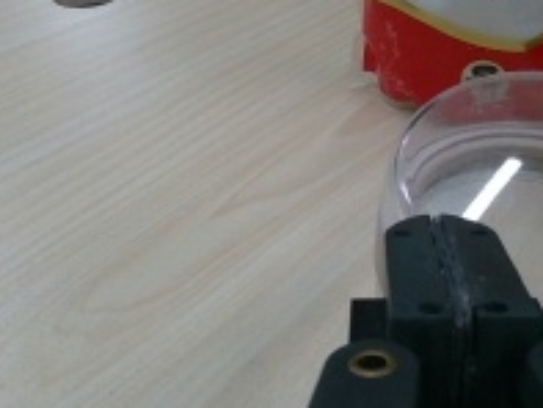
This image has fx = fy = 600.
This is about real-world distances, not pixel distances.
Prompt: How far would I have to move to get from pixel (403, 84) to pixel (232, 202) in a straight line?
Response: Around 116 millimetres

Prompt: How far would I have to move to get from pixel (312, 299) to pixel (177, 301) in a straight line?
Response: Around 55 millimetres

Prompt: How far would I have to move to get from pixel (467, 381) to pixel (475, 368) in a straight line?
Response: Around 2 millimetres

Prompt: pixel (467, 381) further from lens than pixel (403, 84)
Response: No

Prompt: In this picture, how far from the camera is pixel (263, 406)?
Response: Around 216 millimetres

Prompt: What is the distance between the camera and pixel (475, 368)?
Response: Around 76 millimetres

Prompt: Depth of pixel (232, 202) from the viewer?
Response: Around 297 millimetres

